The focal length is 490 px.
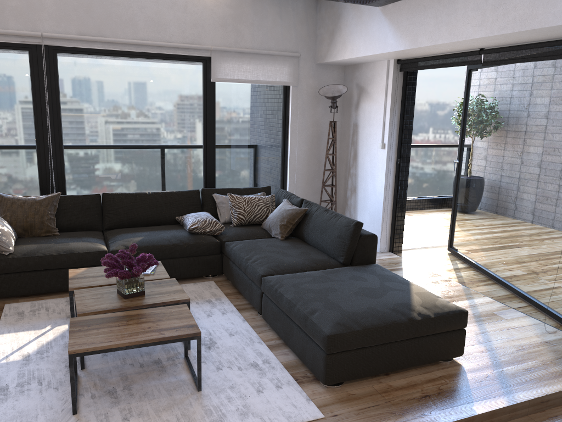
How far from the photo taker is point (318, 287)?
10.6ft

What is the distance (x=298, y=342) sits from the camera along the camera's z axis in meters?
2.97

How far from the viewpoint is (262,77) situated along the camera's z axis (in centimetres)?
547

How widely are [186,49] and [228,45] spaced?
1.51 ft

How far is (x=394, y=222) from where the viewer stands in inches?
212

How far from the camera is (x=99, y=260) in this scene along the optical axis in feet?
13.1

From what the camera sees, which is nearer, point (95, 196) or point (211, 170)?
point (95, 196)

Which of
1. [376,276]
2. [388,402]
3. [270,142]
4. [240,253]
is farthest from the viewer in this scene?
[270,142]

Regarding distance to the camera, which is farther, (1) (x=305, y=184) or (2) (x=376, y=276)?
(1) (x=305, y=184)

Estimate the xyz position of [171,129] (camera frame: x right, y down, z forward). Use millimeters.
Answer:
(-1190, -967, 5290)

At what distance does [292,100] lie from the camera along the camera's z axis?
18.6ft

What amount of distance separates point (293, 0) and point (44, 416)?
15.5 ft

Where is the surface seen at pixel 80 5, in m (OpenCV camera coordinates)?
(-1.91, -2.03, 4.63)

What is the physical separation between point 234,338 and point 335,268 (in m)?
0.93

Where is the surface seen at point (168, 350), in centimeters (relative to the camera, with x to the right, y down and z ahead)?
(-71, 84, 309)

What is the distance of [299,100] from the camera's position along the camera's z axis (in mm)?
5715

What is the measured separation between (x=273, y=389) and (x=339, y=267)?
4.37 feet

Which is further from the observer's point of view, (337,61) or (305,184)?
(305,184)

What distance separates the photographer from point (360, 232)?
379 centimetres

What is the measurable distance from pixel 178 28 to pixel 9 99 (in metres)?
1.78

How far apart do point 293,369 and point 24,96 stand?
3.72 m

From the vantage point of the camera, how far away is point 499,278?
4.57m

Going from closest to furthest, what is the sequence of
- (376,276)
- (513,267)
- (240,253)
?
(376,276), (240,253), (513,267)
